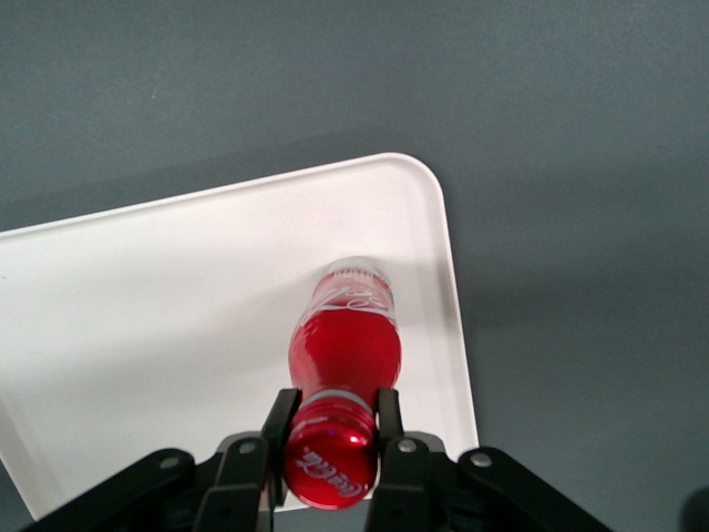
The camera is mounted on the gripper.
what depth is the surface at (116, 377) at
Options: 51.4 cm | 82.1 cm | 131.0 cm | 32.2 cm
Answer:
32.2 cm
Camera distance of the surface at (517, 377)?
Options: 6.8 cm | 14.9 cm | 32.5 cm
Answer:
32.5 cm
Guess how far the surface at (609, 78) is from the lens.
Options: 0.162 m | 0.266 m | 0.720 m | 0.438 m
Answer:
0.266 m
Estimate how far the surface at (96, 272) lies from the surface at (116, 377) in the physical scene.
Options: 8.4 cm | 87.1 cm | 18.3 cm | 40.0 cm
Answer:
8.4 cm
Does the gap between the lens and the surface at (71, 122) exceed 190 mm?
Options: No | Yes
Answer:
Yes
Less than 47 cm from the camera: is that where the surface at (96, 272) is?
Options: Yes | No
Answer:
Yes
